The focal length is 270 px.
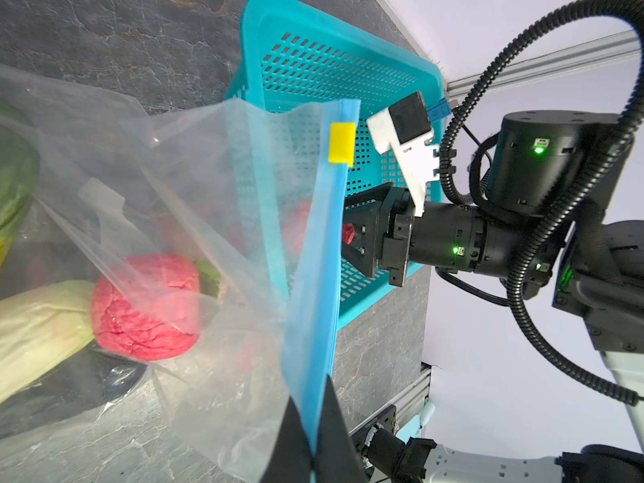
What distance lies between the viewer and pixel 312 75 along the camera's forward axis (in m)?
0.288

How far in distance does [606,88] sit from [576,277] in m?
0.633

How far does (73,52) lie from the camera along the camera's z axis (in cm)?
18.4

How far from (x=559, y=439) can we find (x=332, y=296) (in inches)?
33.23

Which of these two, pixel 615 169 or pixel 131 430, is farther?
pixel 131 430

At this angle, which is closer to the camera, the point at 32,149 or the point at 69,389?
the point at 32,149

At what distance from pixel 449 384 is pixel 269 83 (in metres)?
0.816

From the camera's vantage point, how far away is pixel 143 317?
0.567 ft

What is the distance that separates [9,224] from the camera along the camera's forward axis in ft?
0.496

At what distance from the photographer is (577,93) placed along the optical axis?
605mm

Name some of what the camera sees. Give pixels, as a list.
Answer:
- light-blue zipper (327,250)

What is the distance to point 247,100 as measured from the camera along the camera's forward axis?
0.178 m

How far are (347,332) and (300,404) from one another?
0.412m

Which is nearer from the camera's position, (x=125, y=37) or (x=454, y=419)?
(x=125, y=37)

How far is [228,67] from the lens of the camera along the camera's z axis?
271mm

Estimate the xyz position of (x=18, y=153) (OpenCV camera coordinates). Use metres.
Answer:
(-0.192, -0.052, 0.160)

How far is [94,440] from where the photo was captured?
0.708 ft

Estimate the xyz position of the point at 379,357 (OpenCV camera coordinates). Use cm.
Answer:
(11.7, 22.2, 56.9)
